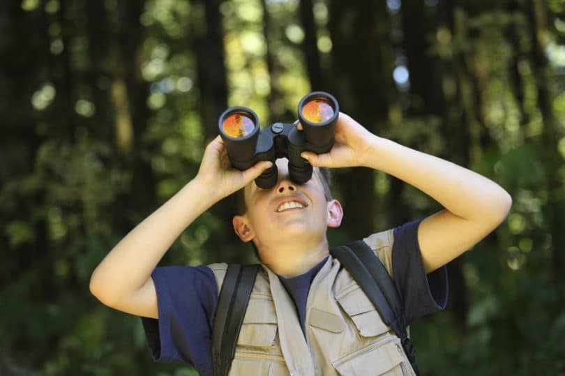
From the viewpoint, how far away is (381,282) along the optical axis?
2.54 metres

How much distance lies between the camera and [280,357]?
246cm

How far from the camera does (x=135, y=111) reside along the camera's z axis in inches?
338

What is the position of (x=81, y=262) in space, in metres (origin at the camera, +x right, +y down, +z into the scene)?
(-1.40, 0.52, 5.59)

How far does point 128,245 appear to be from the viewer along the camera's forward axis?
2486mm

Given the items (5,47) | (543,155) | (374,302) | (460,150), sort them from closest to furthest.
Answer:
(374,302)
(543,155)
(460,150)
(5,47)

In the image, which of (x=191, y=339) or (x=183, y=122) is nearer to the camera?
(x=191, y=339)

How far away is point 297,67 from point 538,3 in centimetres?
907

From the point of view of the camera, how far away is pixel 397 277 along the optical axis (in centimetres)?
257

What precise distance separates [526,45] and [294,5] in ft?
19.6

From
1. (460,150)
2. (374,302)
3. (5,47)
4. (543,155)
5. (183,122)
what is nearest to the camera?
(374,302)

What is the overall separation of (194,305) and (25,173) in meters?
5.74

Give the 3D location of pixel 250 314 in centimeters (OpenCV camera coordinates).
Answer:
(-10, 40, 253)

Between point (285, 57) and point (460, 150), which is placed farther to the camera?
point (285, 57)

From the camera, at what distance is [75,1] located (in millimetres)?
10688

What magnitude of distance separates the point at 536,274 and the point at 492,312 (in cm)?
49

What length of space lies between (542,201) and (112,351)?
10.6 feet

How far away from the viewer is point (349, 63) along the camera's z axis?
8.14 metres

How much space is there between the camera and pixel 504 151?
6211 millimetres

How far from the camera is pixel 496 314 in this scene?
562 cm

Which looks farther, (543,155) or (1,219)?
(1,219)

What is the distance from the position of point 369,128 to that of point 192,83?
20.3ft

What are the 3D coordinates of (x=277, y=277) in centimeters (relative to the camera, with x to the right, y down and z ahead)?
(-1, 29, 261)
